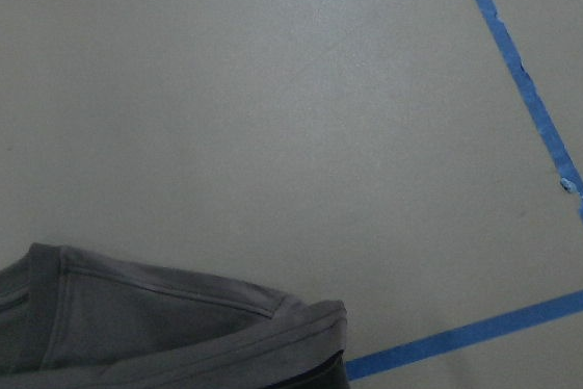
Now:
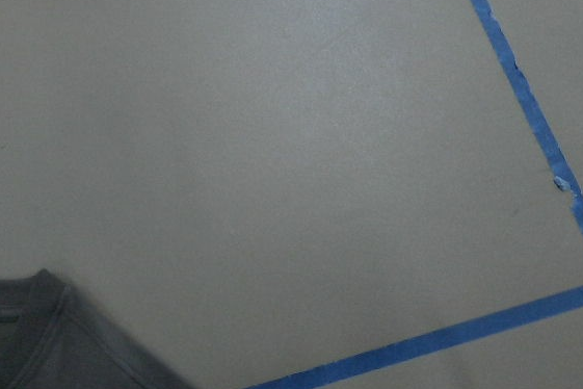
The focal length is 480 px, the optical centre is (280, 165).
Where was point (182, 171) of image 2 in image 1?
[188, 172]
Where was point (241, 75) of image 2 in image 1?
[247, 77]
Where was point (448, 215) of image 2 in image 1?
[454, 217]
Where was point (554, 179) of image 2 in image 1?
[561, 181]
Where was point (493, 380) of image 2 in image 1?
[499, 382]
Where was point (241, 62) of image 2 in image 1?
[247, 64]
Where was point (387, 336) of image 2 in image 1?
[393, 338]
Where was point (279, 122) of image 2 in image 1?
[285, 123]
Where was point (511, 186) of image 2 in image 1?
[518, 188]
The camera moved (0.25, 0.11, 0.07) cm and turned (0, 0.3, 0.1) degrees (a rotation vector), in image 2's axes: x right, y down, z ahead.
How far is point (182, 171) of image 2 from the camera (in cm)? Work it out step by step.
Same point in image 1: (188, 172)
Lens distortion: small
Corrected for the turn = (188, 172) rotated by (0, -0.3, -0.1) degrees = (185, 172)
Shift in x = 185 - 182 = 3 px, too small to triangulate
Depth by eye: about 29.9 cm
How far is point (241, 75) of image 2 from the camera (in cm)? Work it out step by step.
Same point in image 1: (247, 77)
Lens distortion: small
Corrected for the turn = (247, 77) rotated by (0, -0.3, -0.1) degrees = (244, 77)
Shift in x = 244 - 241 = 3 px, too small to triangulate
Depth by eye: about 31.4 cm
